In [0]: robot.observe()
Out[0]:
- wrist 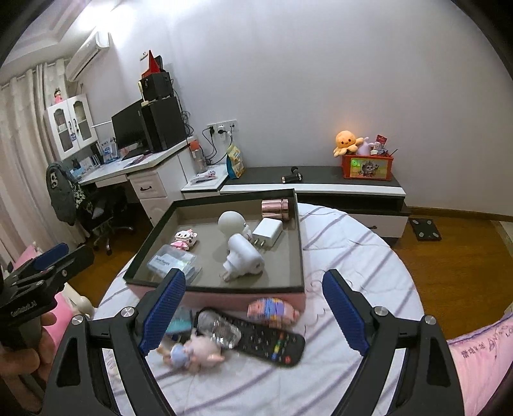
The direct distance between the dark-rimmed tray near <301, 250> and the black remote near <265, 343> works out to 0.130 meters.
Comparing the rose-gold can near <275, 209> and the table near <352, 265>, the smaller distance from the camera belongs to the table.
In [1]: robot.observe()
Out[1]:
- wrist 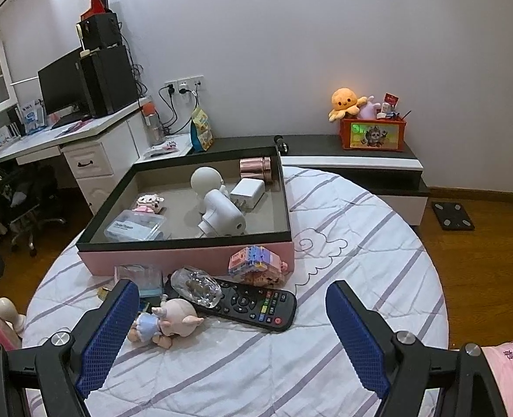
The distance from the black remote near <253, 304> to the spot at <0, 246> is 2.567 meters.
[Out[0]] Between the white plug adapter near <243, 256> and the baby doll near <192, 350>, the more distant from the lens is the white plug adapter.
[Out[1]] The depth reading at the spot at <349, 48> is 1.139 meters.
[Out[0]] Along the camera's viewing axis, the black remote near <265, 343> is 0.202 meters out.
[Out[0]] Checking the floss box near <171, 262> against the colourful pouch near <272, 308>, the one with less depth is the colourful pouch.
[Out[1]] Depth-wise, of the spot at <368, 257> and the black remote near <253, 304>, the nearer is the black remote near <253, 304>.
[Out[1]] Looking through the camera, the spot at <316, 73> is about 1.252 meters away.
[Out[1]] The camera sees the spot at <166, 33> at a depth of 1.209 meters.
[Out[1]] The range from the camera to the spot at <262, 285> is 0.287 meters.
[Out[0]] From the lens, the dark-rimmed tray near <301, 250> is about 0.260 meters away.
